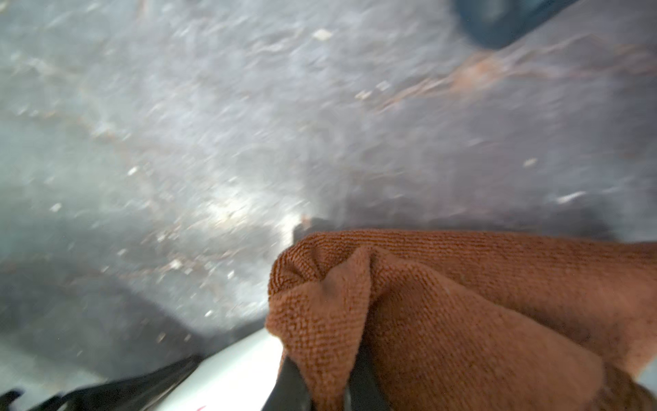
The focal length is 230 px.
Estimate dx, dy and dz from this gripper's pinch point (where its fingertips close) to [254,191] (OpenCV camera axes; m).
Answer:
(-0.031, -0.055, 0.007)

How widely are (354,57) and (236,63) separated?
4.5cm

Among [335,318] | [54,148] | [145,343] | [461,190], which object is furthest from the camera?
[145,343]

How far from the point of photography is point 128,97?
99mm

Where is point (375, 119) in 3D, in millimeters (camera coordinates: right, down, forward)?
(20, -29, 87)

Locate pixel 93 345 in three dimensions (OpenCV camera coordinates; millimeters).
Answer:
(-152, 88, 151)

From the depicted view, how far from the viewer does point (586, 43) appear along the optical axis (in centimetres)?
7.1

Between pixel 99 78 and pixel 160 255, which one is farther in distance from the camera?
pixel 160 255

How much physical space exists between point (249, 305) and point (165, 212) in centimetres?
6.0

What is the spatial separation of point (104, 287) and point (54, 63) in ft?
0.357

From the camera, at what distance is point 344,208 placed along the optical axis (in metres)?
0.098

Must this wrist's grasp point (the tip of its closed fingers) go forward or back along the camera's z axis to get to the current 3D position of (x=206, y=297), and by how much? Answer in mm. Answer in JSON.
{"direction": "forward", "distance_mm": 29}

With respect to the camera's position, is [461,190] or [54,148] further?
[54,148]

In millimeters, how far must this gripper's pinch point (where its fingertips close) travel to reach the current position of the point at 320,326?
37

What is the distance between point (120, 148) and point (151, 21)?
0.174ft

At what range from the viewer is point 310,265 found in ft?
0.286

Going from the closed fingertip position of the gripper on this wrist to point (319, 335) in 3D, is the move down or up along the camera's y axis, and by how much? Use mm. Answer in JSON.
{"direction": "up", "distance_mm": 17}

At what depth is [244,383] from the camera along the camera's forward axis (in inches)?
4.35

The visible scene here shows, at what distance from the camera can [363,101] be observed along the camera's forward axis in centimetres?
8.5

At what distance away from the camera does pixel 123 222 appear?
11.8 centimetres

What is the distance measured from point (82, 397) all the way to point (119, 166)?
0.117m

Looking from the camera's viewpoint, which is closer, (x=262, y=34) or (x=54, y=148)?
(x=262, y=34)

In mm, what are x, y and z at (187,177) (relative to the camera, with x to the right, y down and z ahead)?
(-62, -10, 105)

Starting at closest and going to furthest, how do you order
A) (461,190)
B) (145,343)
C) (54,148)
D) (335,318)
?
(335,318), (461,190), (54,148), (145,343)

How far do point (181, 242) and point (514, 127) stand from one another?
0.490ft

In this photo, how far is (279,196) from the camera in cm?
10.1

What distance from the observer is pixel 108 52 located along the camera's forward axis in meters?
0.095
